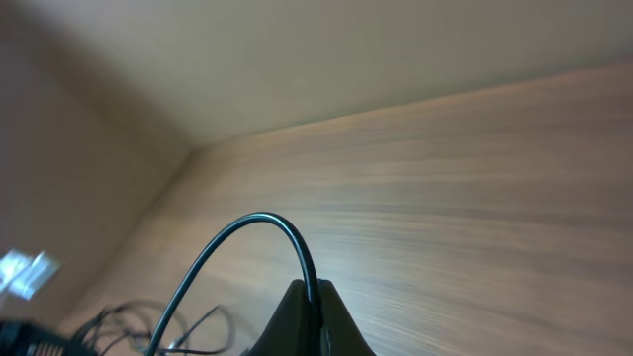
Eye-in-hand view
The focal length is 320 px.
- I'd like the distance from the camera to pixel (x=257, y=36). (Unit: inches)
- ~23.3in.
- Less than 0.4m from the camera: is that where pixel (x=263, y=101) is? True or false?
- False.
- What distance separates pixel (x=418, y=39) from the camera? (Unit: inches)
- ~18.7in.
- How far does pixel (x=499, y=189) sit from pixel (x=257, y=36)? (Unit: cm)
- ~47.7cm.
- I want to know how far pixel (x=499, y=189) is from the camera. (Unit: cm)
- ~36.0cm.
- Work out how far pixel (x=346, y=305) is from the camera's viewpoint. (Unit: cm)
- ~38.0cm.
